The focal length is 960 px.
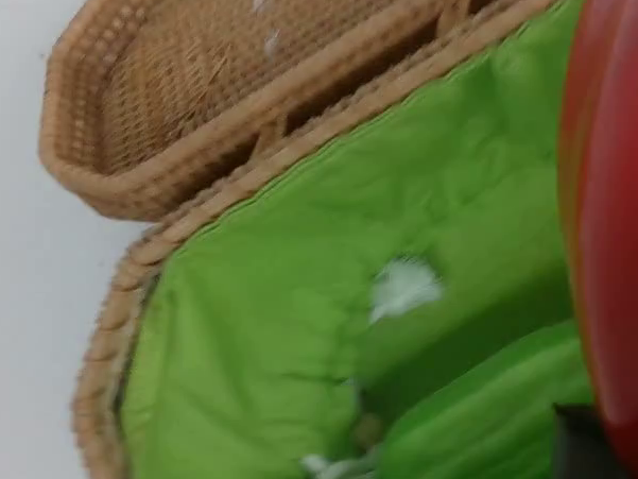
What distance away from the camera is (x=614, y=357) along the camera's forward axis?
0.093m

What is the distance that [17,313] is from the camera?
504mm

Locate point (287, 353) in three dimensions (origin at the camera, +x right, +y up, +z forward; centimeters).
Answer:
(-1.2, -4.2, 36.4)

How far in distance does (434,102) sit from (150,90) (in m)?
0.184

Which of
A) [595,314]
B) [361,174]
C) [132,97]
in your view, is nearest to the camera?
[595,314]

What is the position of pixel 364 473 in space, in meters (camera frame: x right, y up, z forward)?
(0.018, -0.090, 0.371)

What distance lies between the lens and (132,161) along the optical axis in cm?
43.0

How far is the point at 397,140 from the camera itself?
31.5cm

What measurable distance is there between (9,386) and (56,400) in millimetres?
31

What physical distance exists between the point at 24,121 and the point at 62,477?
7.39 inches

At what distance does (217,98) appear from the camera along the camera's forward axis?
43.3cm

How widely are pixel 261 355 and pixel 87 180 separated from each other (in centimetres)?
10.3

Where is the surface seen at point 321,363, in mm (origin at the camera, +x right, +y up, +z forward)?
(1, -48, 372)

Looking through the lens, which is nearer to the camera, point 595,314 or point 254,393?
point 595,314

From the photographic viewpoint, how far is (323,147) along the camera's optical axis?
31.3cm

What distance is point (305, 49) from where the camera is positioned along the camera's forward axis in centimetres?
42.2

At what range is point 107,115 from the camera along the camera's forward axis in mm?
450

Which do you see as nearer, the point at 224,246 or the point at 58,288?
the point at 224,246

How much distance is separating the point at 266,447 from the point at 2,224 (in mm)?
230

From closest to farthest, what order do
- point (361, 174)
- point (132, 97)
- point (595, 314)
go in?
point (595, 314) < point (361, 174) < point (132, 97)

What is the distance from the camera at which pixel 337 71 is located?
0.356 meters

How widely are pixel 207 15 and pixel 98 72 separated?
57mm

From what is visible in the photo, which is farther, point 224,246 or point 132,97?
point 132,97
